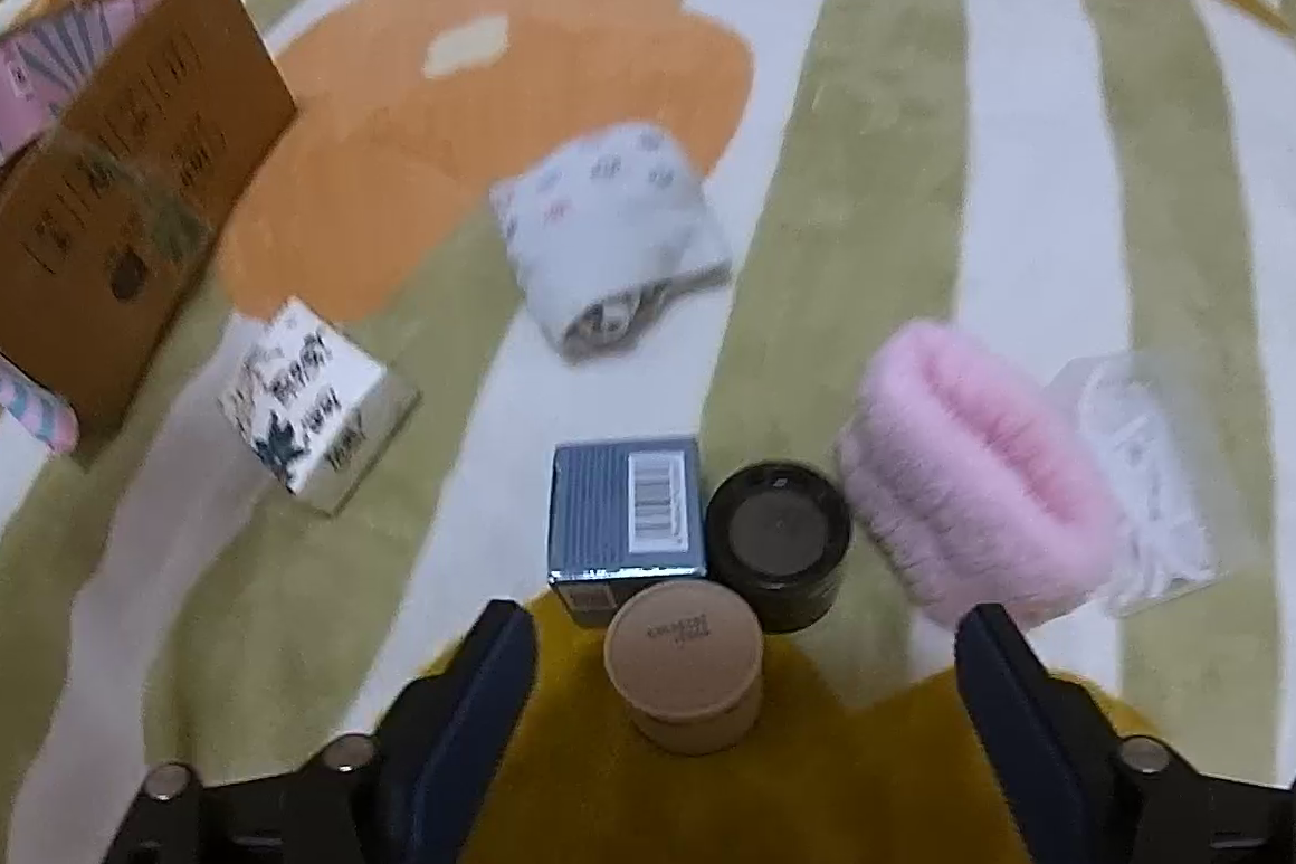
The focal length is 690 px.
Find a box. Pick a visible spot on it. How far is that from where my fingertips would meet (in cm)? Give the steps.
Where the fingertips would meet: pixel (745, 622), depth ≈ 12.9 cm
Box: pixel (625, 509), depth ≈ 15.6 cm
Forward = object depth − fingertip depth = 15.6 − 12.9 = 2.7 cm
Right of the fingertips ≈ -2.8 cm
Down from the fingertips ≈ -1.9 cm
Straight-line distance = √(forward² + right² + down²) = √(2.7² + (-2.8)² + (-1.9)²) = 4.3 cm
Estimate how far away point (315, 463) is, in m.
0.166
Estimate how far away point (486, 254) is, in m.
0.217
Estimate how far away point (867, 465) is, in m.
0.170
